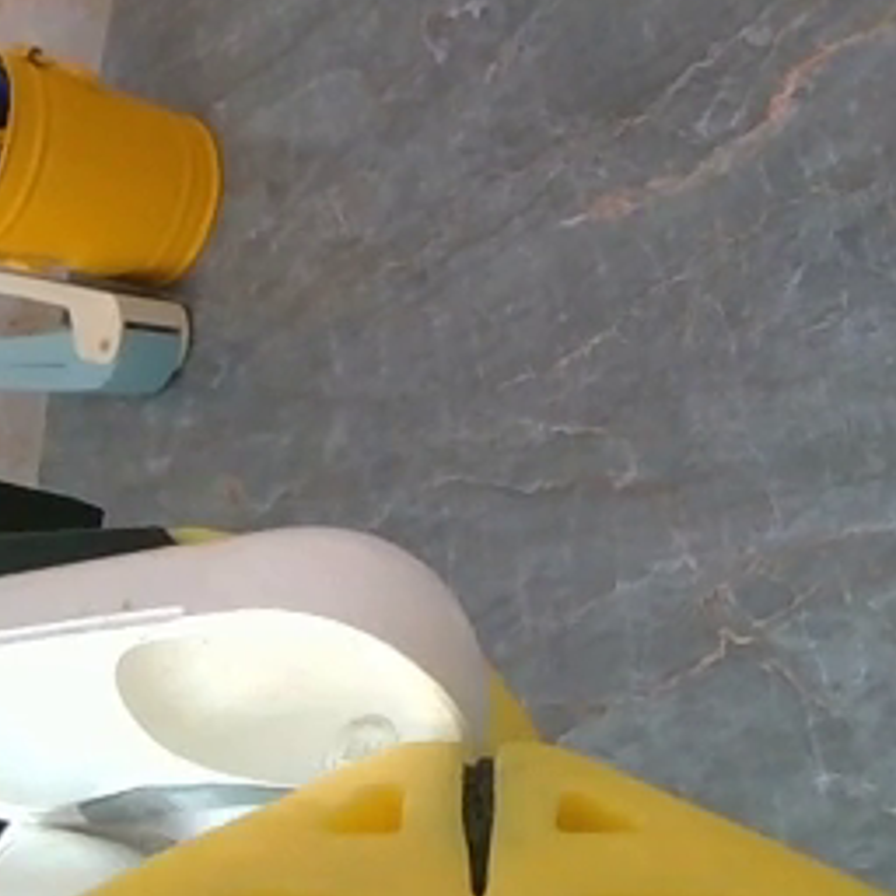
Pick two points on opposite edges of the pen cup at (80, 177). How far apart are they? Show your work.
Real size ≈ 9.1 cm
Edge pixels: (41, 267), (118, 91)
Apparent size = √((118 − 41)² + (267 − 91)²) = 192 px
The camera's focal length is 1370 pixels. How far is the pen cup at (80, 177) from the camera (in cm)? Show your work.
Distance = focal length × real size ÷ apparent size = 1370 × 9.1 ÷ 192 = 64.9 cm
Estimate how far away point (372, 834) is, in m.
0.076
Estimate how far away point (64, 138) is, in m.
0.619
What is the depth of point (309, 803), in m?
0.080
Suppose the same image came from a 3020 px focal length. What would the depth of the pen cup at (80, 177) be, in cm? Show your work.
Distance = focal length × real size ÷ apparent size = 3020 × 9.1 ÷ 192 = 143.1 cm
